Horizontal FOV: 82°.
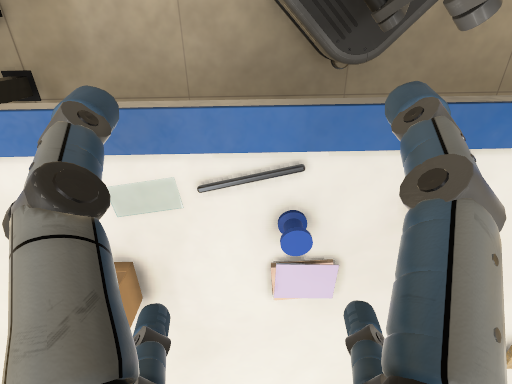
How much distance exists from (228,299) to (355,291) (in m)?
0.27

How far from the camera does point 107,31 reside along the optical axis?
102.7cm

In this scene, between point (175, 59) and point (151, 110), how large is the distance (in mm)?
764

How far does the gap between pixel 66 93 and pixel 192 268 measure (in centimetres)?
97.4

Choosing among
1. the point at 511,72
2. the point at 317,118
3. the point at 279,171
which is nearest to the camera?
the point at 317,118

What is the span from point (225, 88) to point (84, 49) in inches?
20.41

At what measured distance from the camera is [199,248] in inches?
21.64

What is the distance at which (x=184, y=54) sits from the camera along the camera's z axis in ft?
3.49

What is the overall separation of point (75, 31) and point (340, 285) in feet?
3.88

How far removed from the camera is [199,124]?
0.43 m

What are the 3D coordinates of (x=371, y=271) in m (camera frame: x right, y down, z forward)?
(0.230, 0.158, 0.582)

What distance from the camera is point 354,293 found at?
2.005 ft

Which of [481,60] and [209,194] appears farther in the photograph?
[481,60]

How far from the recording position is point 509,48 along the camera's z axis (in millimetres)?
1067

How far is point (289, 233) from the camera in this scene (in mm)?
460

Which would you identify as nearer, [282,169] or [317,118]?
[317,118]

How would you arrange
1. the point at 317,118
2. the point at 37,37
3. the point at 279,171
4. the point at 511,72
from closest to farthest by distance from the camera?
the point at 317,118, the point at 279,171, the point at 37,37, the point at 511,72

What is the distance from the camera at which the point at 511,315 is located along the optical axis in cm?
64.9

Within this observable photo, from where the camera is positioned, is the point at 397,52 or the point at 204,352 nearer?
the point at 204,352

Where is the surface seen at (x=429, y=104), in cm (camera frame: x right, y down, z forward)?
(4.7, -2.3, 7.9)

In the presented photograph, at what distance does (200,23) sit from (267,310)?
95.3 centimetres

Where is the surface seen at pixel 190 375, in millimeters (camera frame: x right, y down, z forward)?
(-167, 467, 744)

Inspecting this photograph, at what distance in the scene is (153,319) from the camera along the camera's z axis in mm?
137
